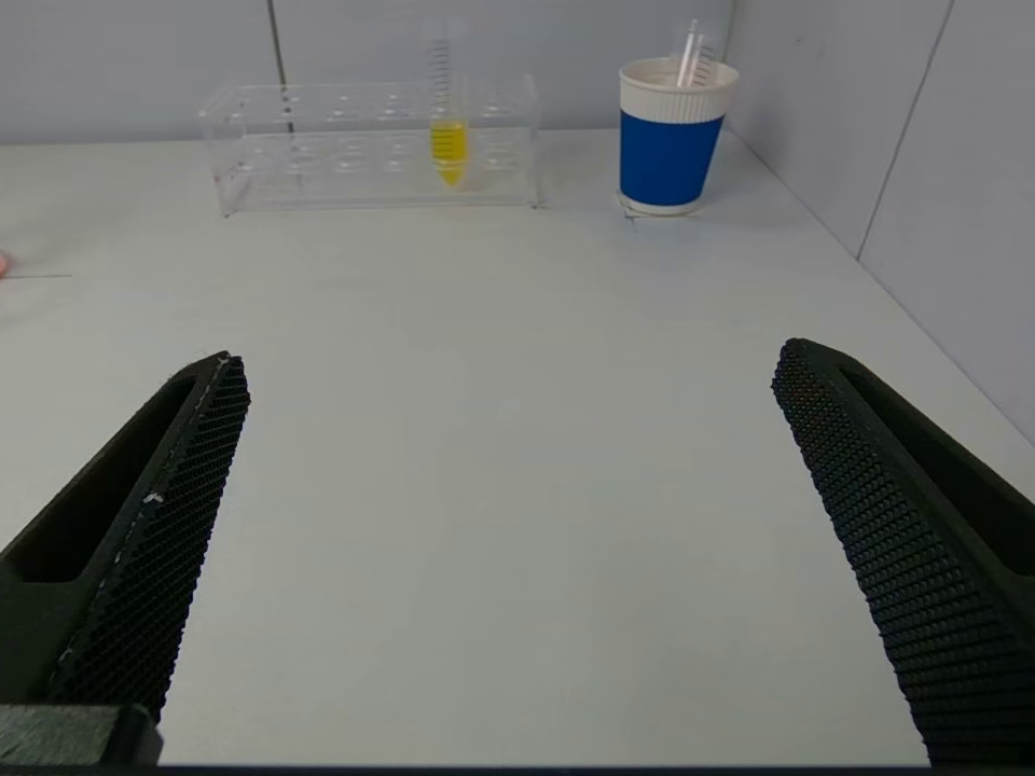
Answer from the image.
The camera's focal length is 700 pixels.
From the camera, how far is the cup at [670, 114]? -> Roughly 45.1 centimeters from the viewpoint.
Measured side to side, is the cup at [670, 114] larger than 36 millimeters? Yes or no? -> yes
